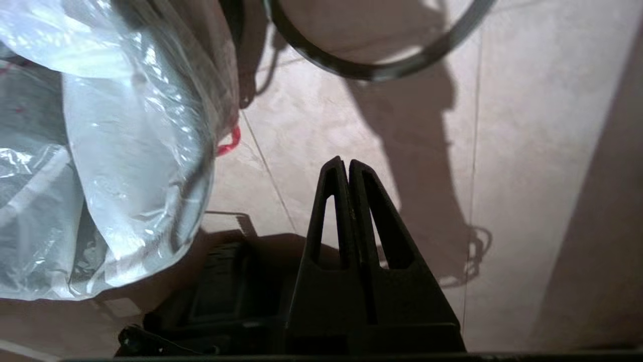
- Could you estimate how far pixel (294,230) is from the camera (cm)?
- Roughly 58.3 cm.
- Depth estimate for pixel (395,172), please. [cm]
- Roughly 50.3 cm.
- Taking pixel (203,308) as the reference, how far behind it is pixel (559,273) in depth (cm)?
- Roughly 16.3 cm.
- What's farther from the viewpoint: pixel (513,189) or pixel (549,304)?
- Pixel (549,304).
